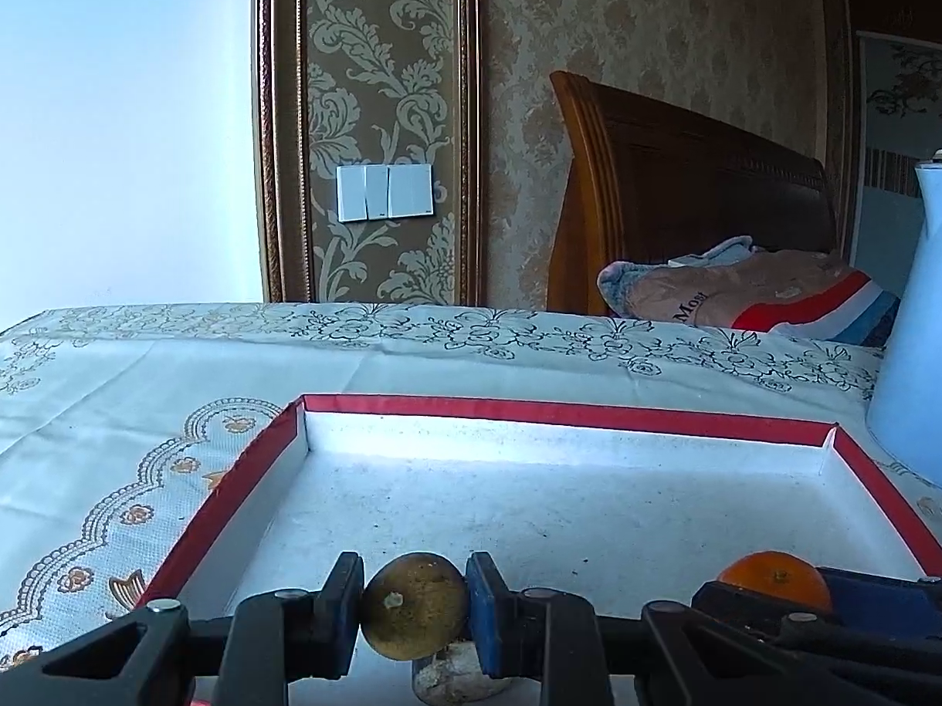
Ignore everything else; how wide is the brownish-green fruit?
roughly 1.1 inches
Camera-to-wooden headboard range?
roughly 45.8 inches
